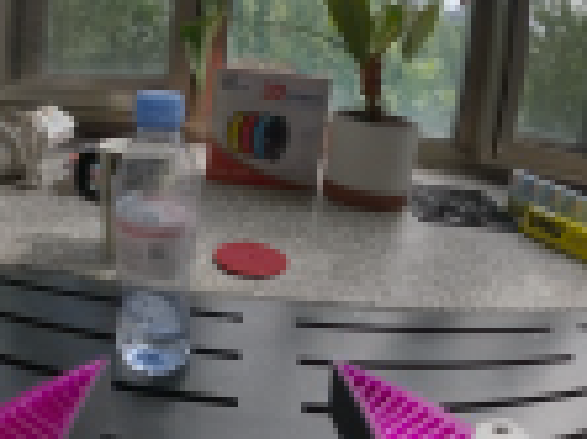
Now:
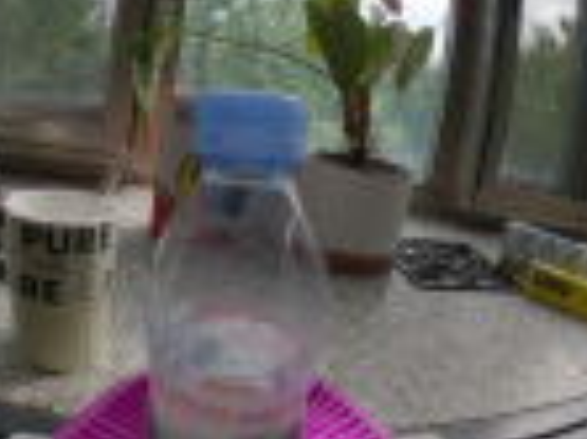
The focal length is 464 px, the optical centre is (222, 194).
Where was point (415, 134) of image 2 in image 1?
[435, 96]
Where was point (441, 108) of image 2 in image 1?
[462, 72]
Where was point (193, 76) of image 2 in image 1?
[241, 49]
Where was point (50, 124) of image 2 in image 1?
[120, 94]
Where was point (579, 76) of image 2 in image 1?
out of view
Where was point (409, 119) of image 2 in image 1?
[434, 82]
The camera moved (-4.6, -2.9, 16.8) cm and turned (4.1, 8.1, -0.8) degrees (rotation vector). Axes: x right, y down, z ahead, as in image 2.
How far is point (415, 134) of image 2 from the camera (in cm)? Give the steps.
Match in image 1: (435, 96)
Lens distortion: too large to triangulate
Depth ≈ 103.7 cm
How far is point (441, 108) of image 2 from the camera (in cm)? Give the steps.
Match in image 1: (462, 72)
Lens distortion: too large to triangulate
Depth ≈ 101.4 cm
